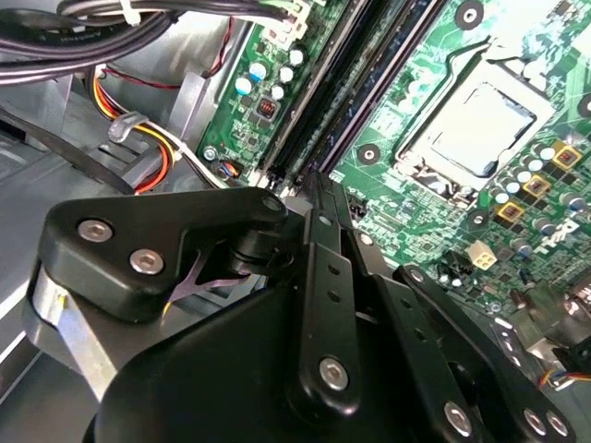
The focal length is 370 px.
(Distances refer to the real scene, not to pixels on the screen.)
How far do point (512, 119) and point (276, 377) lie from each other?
0.555ft

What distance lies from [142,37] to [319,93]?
79mm

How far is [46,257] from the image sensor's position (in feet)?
0.234

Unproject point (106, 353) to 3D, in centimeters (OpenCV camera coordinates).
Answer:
(-3.4, 2.4, 6.6)

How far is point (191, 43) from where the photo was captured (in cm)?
18.7

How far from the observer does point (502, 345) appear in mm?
236

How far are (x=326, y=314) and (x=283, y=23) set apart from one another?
0.115 meters

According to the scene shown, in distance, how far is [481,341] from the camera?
0.102 meters

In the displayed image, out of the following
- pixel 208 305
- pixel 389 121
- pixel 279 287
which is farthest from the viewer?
pixel 208 305

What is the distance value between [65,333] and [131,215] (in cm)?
2.8

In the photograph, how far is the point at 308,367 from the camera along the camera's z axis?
0.207ft

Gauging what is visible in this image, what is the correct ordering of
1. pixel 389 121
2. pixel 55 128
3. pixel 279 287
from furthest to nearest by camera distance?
1. pixel 389 121
2. pixel 55 128
3. pixel 279 287

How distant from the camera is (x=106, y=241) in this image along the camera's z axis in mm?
74

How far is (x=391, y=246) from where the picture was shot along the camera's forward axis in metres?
0.223

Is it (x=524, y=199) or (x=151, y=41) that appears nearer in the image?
(x=151, y=41)

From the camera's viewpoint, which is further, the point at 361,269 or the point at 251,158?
the point at 251,158

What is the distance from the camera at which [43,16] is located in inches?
4.46

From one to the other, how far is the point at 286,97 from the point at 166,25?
0.203 ft

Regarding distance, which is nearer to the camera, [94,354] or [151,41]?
[94,354]

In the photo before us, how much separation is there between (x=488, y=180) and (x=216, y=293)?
0.639 ft

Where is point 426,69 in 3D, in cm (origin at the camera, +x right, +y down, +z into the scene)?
(6.2, -7.0, 17.0)

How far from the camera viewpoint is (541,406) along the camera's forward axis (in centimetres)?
8.7

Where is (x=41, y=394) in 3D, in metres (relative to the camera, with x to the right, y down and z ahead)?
(-0.119, 0.083, 0.169)
